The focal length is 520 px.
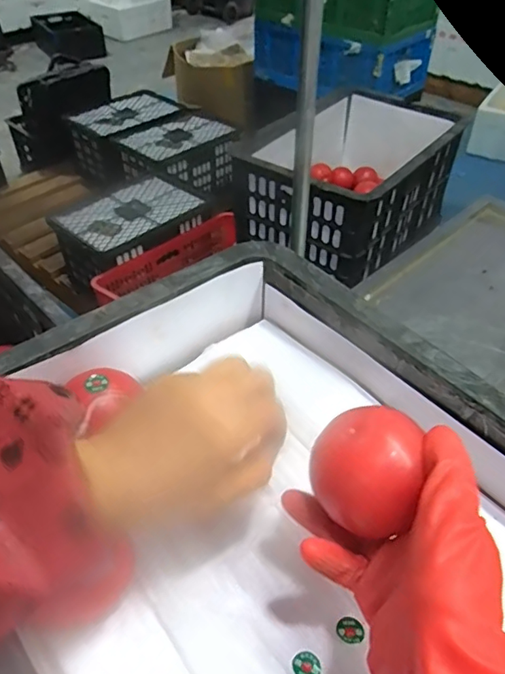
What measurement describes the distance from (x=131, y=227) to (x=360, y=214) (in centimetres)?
94.6

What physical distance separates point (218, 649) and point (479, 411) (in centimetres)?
22.4

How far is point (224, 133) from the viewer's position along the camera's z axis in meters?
2.162

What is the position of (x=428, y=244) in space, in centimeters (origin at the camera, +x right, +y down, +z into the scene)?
(30.5, -16.1, 91.0)

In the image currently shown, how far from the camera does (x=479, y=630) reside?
20.2 cm

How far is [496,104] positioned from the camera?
252.1 cm

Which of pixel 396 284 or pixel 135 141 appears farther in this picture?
pixel 135 141

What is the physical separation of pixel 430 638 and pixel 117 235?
158.7 centimetres

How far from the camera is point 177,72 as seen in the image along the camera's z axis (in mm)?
2445

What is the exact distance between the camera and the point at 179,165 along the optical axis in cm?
207.0

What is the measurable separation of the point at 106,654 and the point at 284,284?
29.9 cm

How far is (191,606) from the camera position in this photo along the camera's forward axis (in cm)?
32.5

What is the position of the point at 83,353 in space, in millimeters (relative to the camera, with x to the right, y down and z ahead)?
(-127, 12, 394)

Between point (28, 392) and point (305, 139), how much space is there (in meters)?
0.418

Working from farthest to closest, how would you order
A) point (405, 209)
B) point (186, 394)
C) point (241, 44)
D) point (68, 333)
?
point (241, 44)
point (405, 209)
point (68, 333)
point (186, 394)

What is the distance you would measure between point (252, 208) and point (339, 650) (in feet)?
2.906

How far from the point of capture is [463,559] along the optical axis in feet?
0.716

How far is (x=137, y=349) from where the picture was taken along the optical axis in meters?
0.428

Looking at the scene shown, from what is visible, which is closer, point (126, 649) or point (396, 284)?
point (126, 649)

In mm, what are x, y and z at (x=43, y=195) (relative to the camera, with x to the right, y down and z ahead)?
(-941, -635, 2362)

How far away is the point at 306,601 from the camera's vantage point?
1.093 feet

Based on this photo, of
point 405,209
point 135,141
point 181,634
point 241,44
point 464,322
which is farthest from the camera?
point 241,44

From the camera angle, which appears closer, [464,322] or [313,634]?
[313,634]
